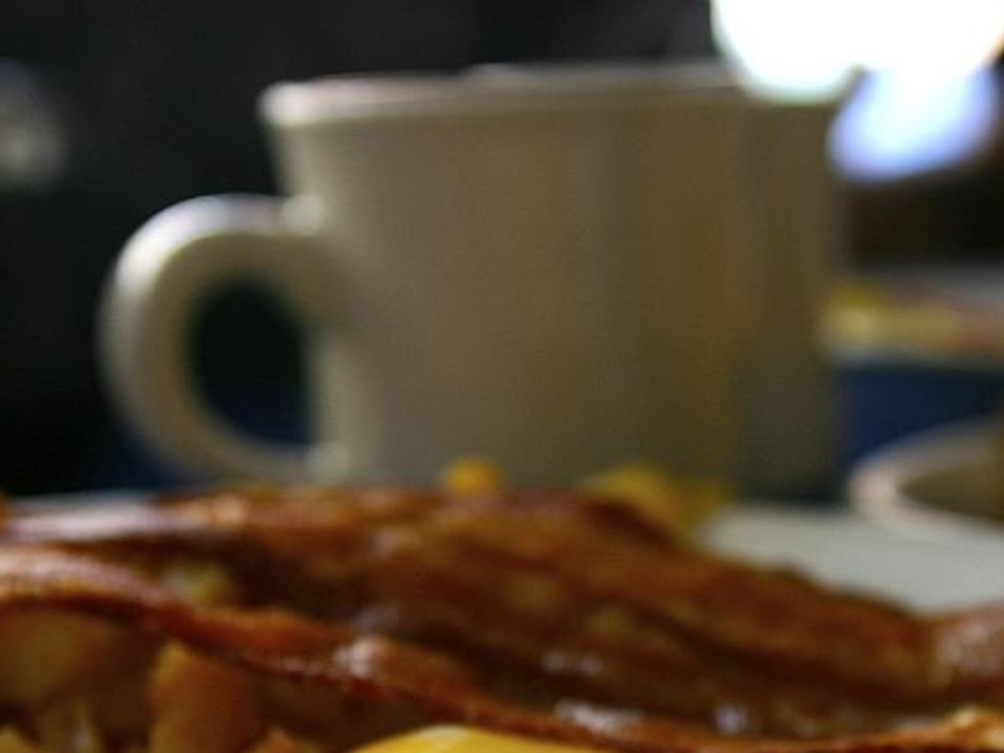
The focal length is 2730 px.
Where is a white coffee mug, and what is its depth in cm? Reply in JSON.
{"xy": [513, 280], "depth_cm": 41.9}
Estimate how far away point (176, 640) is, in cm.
28.3
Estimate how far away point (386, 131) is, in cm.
41.3
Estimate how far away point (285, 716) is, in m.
0.28
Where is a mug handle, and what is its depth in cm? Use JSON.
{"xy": [170, 314], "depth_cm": 41.9}
